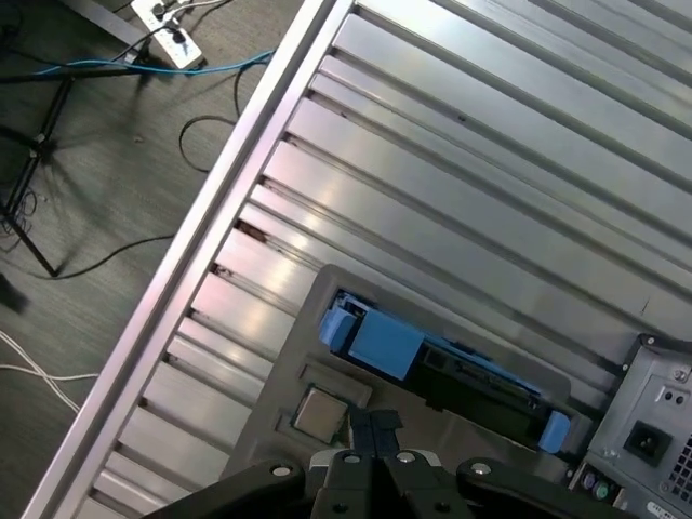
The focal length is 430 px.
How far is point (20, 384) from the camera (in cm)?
115.8
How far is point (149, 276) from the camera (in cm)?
117.1
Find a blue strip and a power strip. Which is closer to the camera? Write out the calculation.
Blue strip: pixel (556, 431), depth ≈ 17.5 cm
Power strip: pixel (186, 54), depth ≈ 116.9 cm
Compare the depths: 17.5 < 116.9
Closer: blue strip
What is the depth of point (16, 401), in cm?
115.7
